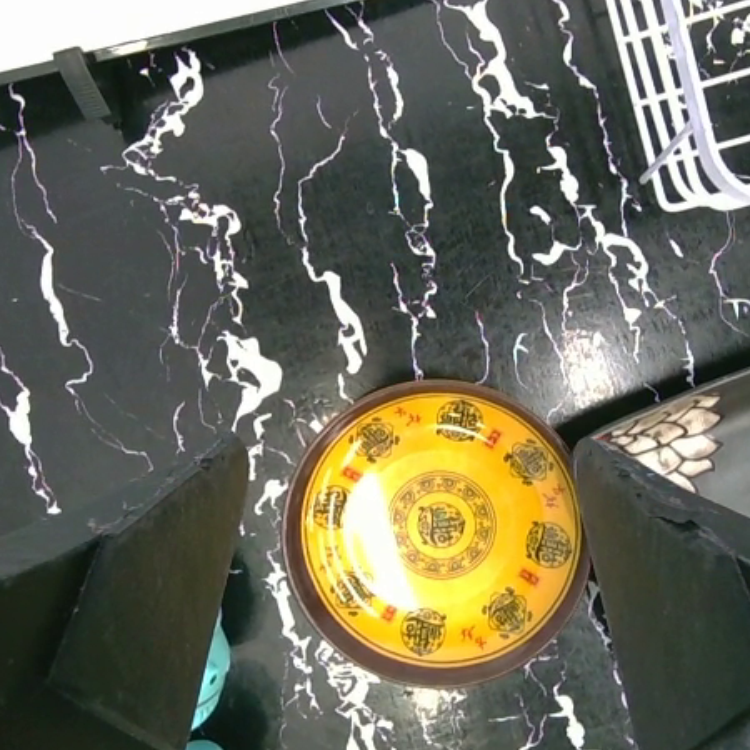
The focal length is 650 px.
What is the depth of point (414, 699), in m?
0.335
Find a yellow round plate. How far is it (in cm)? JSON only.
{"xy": [432, 530], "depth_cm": 32.7}
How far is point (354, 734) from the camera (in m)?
0.337
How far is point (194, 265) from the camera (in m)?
0.329
